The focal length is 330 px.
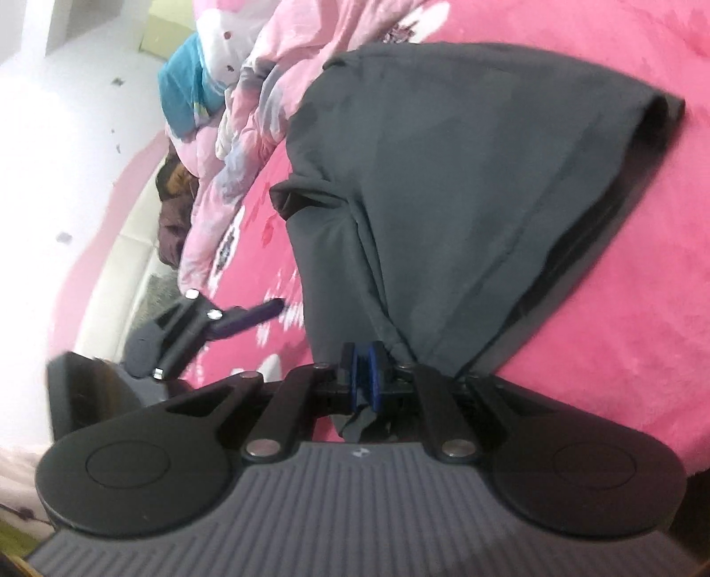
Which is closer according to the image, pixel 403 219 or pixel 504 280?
pixel 504 280

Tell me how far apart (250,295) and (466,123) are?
1.134 feet

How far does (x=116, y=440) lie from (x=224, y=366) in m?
0.396

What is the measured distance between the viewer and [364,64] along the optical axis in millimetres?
313

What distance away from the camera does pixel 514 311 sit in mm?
105

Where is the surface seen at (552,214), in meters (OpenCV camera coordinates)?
(0.066, -0.022, 0.102)

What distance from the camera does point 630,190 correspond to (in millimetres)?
82

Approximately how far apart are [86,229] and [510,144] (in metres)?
1.638

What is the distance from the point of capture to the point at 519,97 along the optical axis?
0.122 metres

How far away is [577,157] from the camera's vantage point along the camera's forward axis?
95 mm

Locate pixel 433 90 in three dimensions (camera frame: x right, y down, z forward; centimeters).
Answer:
(4.6, -12.2, 19.1)

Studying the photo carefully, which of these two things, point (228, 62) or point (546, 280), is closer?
point (546, 280)

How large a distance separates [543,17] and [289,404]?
0.242m

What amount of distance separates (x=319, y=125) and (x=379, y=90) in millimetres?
121

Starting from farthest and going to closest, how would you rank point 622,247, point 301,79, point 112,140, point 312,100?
point 112,140
point 301,79
point 312,100
point 622,247

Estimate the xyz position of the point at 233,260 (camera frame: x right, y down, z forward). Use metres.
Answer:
(-0.250, -0.034, 0.618)

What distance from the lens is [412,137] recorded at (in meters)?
0.192

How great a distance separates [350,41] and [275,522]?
56.5 centimetres

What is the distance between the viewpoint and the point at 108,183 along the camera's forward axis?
48.90 inches

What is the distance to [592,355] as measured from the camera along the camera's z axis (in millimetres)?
82

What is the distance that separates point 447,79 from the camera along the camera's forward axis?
0.178 metres

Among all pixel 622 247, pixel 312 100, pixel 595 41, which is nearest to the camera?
pixel 622 247

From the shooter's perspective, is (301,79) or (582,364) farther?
(301,79)
